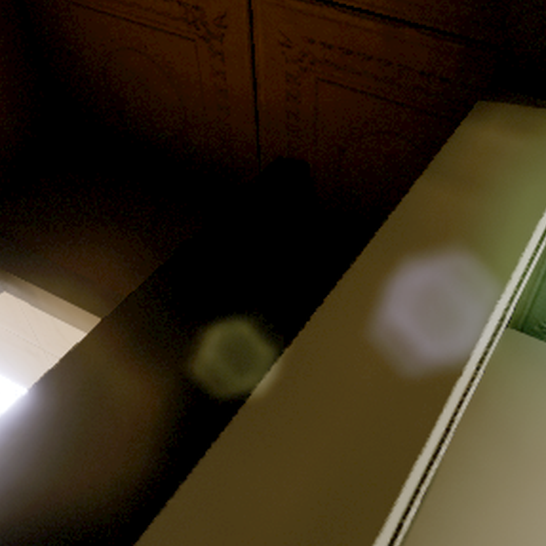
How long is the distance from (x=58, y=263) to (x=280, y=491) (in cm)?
206

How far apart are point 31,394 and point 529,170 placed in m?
0.69

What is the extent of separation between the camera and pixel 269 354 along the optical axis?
1.25 metres

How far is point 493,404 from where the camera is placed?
1822mm

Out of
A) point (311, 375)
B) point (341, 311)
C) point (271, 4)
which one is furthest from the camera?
point (271, 4)

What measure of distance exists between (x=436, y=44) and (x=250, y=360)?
0.99 m

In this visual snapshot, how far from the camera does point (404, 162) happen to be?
1.89 metres

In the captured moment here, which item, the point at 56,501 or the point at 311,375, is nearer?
the point at 311,375

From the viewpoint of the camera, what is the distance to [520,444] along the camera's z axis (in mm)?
1717

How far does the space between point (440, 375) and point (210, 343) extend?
0.56 m

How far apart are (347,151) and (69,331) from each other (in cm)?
288

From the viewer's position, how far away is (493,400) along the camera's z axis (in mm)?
1833

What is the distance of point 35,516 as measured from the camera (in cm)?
78

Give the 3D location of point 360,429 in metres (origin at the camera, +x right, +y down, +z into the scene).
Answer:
(0.07, 0.13, 0.49)

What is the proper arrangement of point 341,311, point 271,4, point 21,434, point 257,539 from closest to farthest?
point 257,539
point 341,311
point 21,434
point 271,4

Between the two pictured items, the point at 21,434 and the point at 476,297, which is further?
the point at 21,434

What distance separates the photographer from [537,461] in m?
1.67

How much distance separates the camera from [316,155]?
2.07 metres

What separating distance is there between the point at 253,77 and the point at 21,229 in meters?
1.12

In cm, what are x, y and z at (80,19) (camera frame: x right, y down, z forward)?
(-66, -87, 231)

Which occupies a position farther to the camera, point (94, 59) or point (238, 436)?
point (94, 59)

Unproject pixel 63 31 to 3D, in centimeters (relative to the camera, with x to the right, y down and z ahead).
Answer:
(-75, -86, 240)

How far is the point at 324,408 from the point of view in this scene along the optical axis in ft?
1.65
